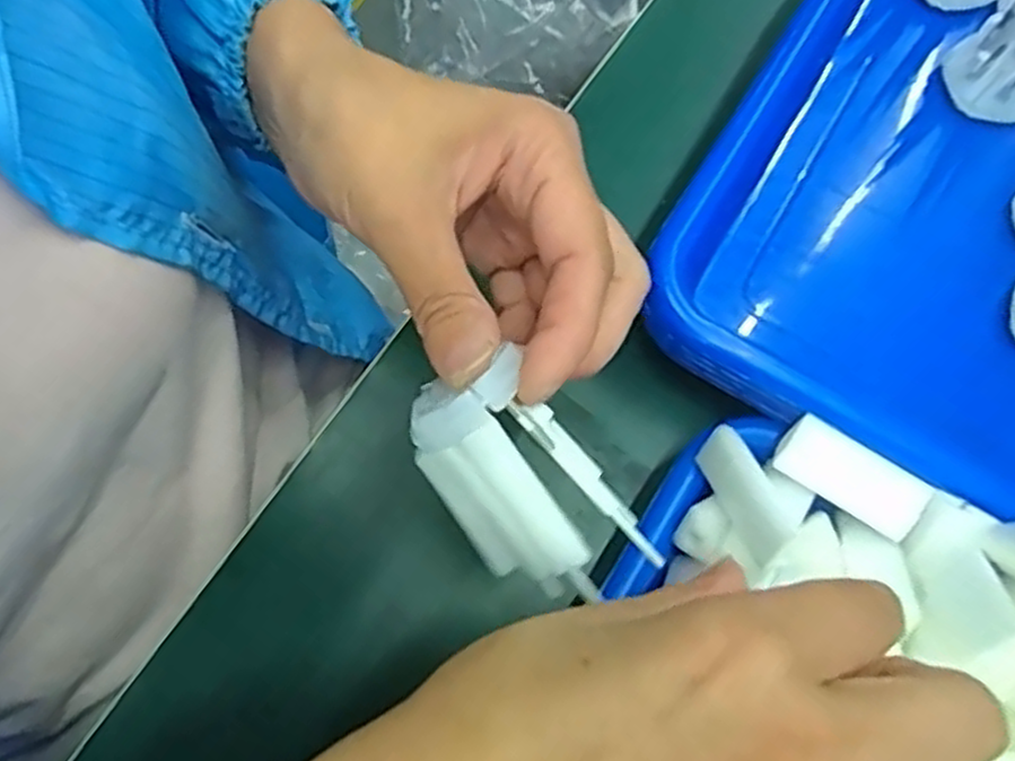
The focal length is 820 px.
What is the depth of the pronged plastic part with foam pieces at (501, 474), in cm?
22.9
